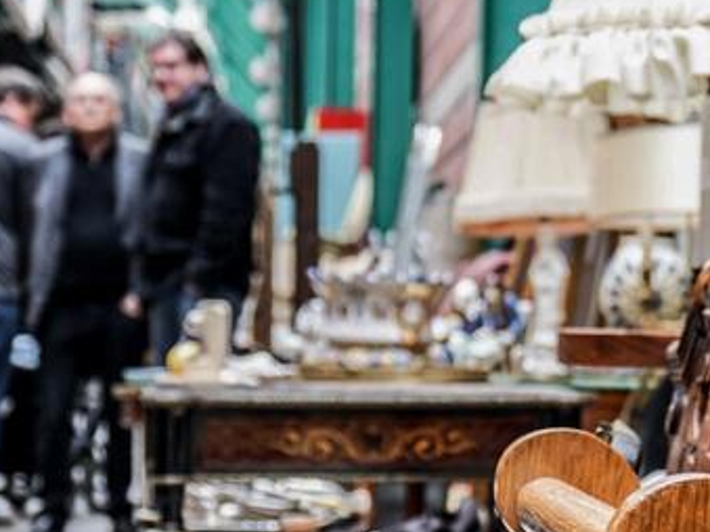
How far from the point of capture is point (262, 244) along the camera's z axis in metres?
6.93

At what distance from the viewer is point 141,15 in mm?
48597

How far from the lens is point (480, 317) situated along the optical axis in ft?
17.2

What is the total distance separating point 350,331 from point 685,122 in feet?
3.23

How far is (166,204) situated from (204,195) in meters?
0.19

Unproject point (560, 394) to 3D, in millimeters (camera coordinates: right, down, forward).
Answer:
(377, 237, 4032)

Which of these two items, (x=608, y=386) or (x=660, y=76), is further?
(x=608, y=386)

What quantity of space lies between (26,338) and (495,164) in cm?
544

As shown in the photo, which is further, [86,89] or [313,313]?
[86,89]

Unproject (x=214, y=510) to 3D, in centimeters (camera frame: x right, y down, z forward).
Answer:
(-29, 51, 465)

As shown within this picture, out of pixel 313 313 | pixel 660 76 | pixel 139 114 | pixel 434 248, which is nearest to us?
pixel 660 76

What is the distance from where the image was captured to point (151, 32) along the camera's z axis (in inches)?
1965

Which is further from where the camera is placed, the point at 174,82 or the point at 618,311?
the point at 174,82

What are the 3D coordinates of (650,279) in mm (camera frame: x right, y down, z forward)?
(542, 25, 4017)

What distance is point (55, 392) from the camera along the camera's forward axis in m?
8.06

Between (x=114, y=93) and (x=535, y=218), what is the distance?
3.55 metres

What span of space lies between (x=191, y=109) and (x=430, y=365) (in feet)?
10.2

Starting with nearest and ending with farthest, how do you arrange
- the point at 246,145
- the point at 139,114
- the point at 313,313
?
the point at 313,313 → the point at 246,145 → the point at 139,114

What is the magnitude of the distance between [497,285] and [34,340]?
10.6 feet

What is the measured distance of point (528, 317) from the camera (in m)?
5.71

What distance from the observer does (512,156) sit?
4.69 meters

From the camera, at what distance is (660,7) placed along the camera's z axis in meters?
2.43

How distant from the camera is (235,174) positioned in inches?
288
